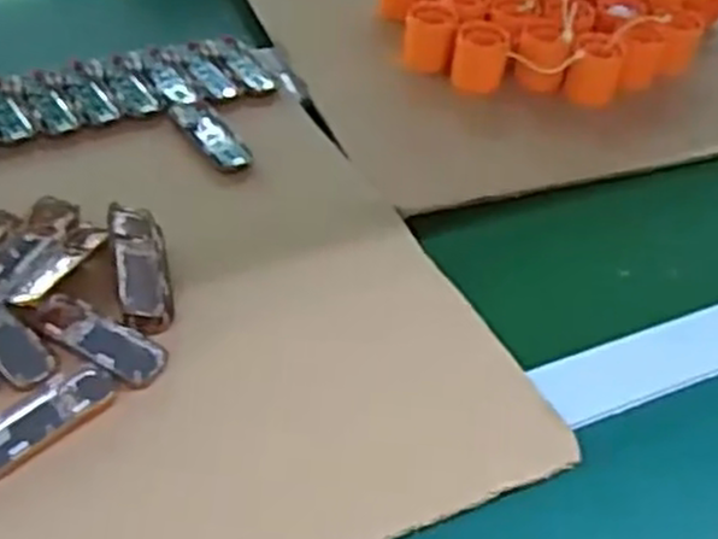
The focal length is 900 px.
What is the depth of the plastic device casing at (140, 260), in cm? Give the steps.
Opposite edges: (132, 207), (150, 334)
Real size ≈ 7.5 cm
Size in pixels = sqrt((150 - 132)^2 + (334 - 207)^2) = 128 px
Depth = focal length * real size / size in pixels = 900 * 7.5 / 128 = 52.7 cm
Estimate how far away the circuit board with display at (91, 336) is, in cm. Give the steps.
Opposite edges: (40, 303), (160, 375)
Real size ≈ 7.7 cm
Size in pixels = sqrt((160 - 40)^2 + (375 - 303)^2) = 140 px
Depth = focal length * real size / size in pixels = 900 * 7.7 / 140 = 49.5 cm
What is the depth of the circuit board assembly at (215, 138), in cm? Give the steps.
Opposite edges: (182, 104), (241, 171)
Real size ≈ 6.3 cm
Size in pixels = sqrt((241 - 182)^2 + (171 - 104)^2) = 89 px
Depth = focal length * real size / size in pixels = 900 * 6.3 / 89 = 63.7 cm
